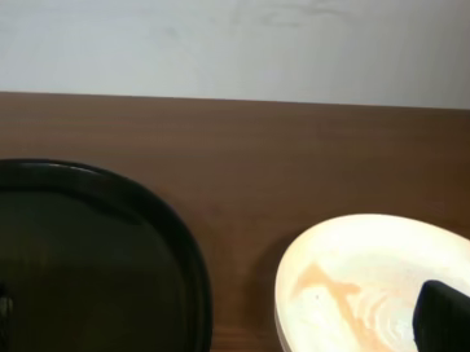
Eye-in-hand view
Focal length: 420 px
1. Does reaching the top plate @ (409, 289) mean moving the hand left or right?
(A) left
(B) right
(B) right
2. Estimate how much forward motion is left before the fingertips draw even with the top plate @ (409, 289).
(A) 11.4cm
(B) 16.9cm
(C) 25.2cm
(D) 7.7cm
(B) 16.9cm
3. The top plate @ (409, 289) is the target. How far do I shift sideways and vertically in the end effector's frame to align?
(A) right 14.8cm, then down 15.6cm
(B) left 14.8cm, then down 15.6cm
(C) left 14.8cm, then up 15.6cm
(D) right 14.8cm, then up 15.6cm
(A) right 14.8cm, then down 15.6cm
